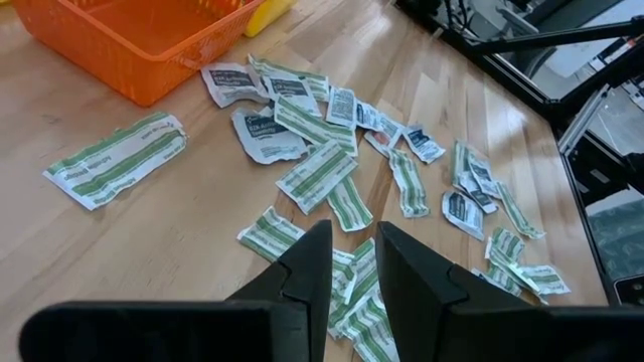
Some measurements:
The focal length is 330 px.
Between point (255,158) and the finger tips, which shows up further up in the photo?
point (255,158)
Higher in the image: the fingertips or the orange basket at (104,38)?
the orange basket at (104,38)
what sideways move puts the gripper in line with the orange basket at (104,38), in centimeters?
left by 13.4
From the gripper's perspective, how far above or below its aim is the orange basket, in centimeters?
up by 7.0
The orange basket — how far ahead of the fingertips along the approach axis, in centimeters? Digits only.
10.1
